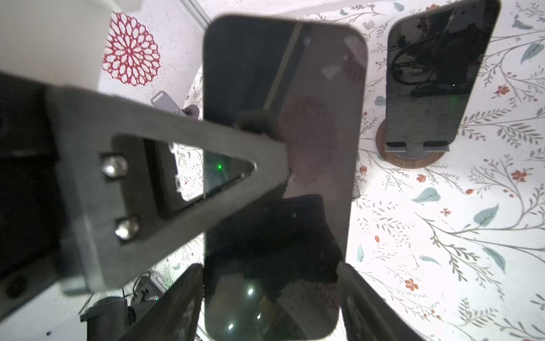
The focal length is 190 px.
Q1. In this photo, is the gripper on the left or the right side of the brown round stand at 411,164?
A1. left

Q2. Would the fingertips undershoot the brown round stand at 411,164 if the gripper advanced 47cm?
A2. No

